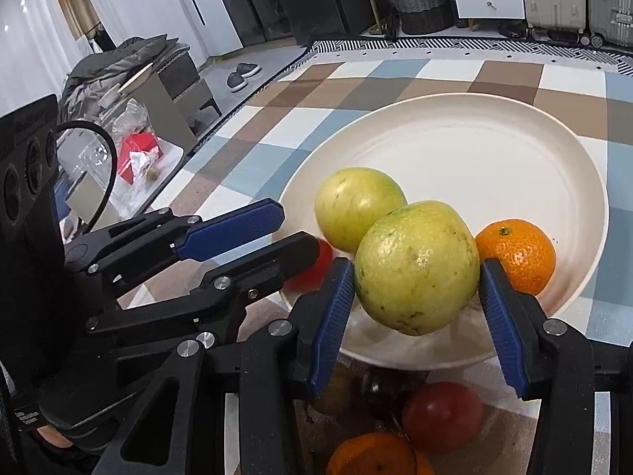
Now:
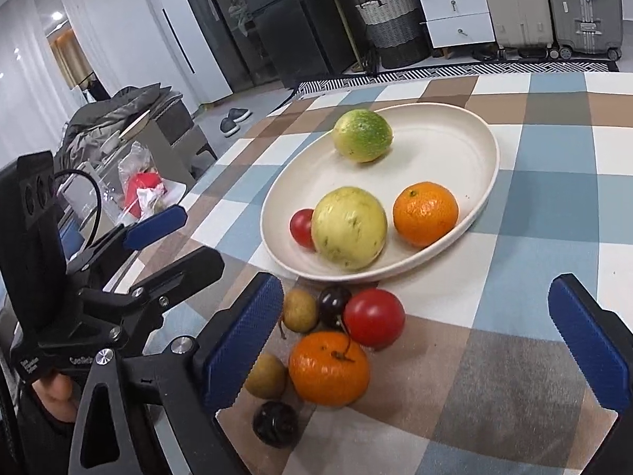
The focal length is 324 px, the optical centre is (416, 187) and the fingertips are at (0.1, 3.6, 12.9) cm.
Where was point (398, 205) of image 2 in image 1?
[482, 241]
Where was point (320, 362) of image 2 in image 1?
out of view
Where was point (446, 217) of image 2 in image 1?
[544, 271]
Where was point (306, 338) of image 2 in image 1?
[352, 445]
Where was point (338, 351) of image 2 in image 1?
out of view
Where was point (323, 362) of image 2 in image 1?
out of view
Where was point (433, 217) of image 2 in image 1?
[529, 268]
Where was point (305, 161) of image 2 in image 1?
[333, 151]
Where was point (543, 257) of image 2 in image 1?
out of view
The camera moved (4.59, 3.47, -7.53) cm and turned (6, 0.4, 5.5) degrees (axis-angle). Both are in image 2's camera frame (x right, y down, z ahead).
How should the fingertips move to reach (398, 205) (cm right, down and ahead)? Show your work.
Same point in image 1: (482, 241)
Lens distortion: small
Corrected for the turn = (482, 241) rotated by (-6, -0.4, -5.5) degrees = (488, 270)
Disparity in x = 488 - 398 = 90 px
Pixels from centre = 488 - 416 = 72 px
Depth = (focal length · move right - pixels from centre · move ahead) / disparity = (324 · 4.59 - 72 · (-7.53)) / 90 = (1487.16 - (-542.16)) / 90 = 2029.32 / 90 = 22.5 cm
Right of the camera = (x - centre x) · depth / focal length = (398 - 416) · 22.5 / 324 = -1.2 cm
Down from the camera = (y - centre y) · depth / focal length = (205 - 187) · 22.5 / 324 = 1.2 cm
Offset = (right, down, depth) - fingertips = (-1.2, 1.2, 22.5) - (0.1, 3.6, 12.9) = (-1.3, -2.4, 9.6) cm
If I closed now, would that point be between the fingertips? no
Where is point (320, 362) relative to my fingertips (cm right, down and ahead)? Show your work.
Same point in image 1: out of view, so can't triangulate
Estimated depth ≈ 14.4 cm
Right of the camera ≈ -5.0 cm
Down from the camera ≈ 9.0 cm
Offset = (right, down, depth) - fingertips = (-5.0, 9.0, 14.4) - (0.1, 3.6, 12.9) = (-5.1, 5.4, 1.5) cm
If I closed now, would that point be between the fingertips? no
